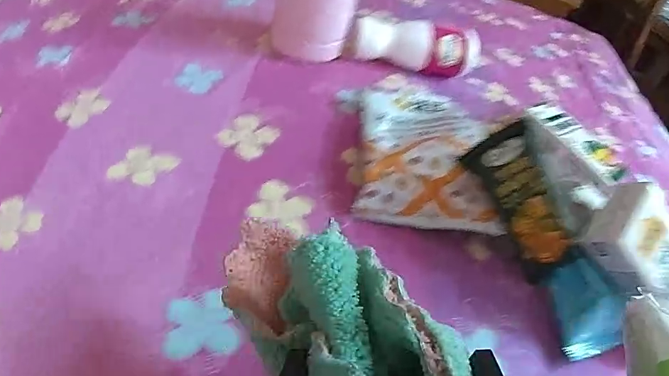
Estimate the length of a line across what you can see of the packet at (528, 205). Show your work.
Physical size: about 8.6 cm
Edges: (489, 136), (562, 264)
Apparent size = sqrt((562 - 489)^2 + (264 - 136)^2) = 147 px
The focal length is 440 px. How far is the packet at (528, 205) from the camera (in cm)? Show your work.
Distance from the camera = focal length * physical size / apparent size = 440 * 8.6 / 147 = 25.7 cm
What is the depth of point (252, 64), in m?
0.32
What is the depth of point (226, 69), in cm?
30.9
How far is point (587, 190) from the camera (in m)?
0.27
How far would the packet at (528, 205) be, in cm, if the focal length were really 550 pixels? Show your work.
Distance from the camera = focal length * physical size / apparent size = 550 * 8.6 / 147 = 32.2 cm
